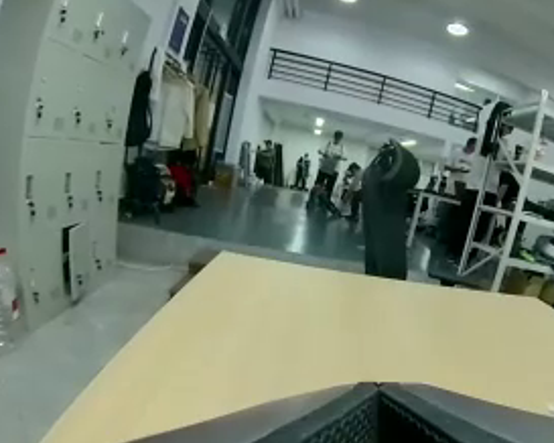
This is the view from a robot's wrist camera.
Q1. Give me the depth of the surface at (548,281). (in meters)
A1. 1.819m.

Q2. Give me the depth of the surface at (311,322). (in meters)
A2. 0.528m.

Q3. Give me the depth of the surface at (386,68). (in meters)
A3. 4.452m.

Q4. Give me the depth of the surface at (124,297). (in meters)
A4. 2.056m.

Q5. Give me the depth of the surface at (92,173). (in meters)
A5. 1.827m.

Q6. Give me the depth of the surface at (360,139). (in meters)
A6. 4.842m.

